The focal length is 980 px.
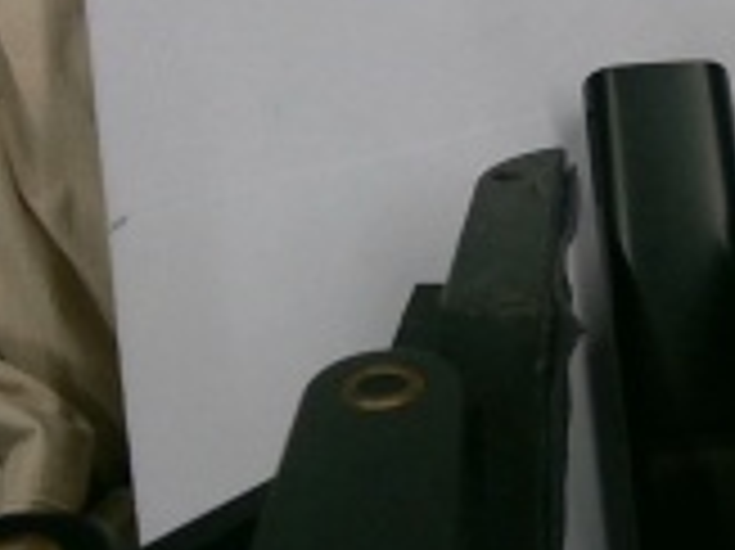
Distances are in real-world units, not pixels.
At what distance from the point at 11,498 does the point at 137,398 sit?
0.366 feet

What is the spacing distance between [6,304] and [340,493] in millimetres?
197

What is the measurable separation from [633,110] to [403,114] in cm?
4.2

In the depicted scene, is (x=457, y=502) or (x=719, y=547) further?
(x=719, y=547)

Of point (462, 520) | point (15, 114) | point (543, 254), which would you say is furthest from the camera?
point (15, 114)

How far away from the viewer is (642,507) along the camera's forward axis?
0.09 metres

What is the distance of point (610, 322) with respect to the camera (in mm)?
97

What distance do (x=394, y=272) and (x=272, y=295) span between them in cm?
1.5

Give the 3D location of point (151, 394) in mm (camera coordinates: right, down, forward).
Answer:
(-24, 13, 124)

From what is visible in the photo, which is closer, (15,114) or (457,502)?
(457,502)

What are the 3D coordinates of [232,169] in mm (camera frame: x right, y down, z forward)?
(-17, -14, 133)

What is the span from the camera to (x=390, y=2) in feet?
0.45

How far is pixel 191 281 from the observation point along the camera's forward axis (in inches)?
5.06

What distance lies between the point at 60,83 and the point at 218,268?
0.12 metres

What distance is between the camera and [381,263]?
0.12m

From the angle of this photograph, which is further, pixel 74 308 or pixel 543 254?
pixel 74 308

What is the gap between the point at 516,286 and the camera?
0.08 metres

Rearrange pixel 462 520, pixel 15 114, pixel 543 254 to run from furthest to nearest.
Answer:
pixel 15 114 → pixel 543 254 → pixel 462 520

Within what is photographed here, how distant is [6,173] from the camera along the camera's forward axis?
0.764ft

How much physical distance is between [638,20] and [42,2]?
0.15 meters

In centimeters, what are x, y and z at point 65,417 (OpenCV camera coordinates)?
(-6.2, 3.0, 23.4)

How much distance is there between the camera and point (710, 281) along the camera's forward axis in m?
0.09

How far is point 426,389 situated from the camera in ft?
0.23
